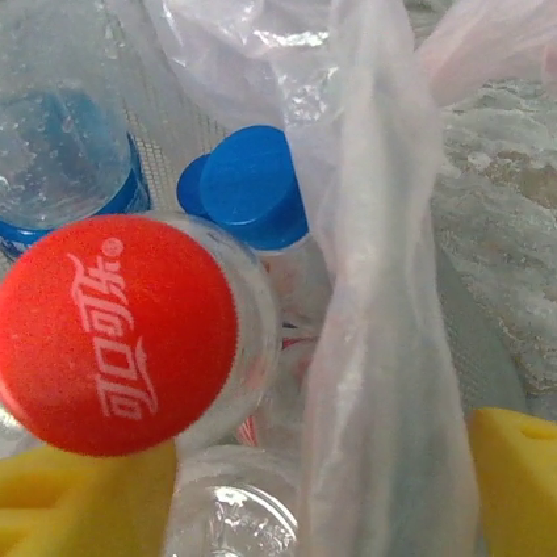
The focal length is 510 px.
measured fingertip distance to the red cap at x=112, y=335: 5.1 cm.
